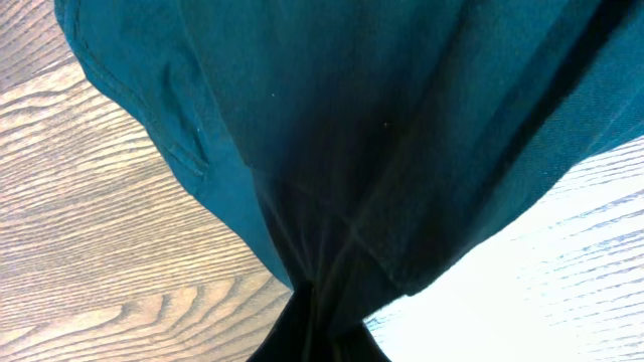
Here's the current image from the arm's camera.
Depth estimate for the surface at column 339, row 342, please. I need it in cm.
6.1 centimetres
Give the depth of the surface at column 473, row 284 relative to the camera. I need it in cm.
19.9 centimetres
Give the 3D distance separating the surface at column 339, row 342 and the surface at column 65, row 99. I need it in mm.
223 millimetres
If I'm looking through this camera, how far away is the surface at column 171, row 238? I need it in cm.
22.0 centimetres
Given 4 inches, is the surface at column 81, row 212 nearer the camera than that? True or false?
False
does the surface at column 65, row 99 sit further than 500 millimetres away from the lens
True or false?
False
